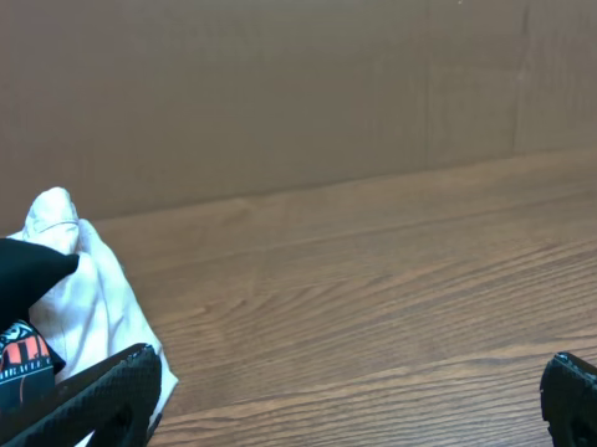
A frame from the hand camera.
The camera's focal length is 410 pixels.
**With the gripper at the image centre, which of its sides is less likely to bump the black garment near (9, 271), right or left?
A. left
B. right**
B

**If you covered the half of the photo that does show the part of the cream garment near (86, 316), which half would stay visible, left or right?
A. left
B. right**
B

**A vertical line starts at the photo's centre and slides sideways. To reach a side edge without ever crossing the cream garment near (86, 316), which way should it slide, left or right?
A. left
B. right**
B

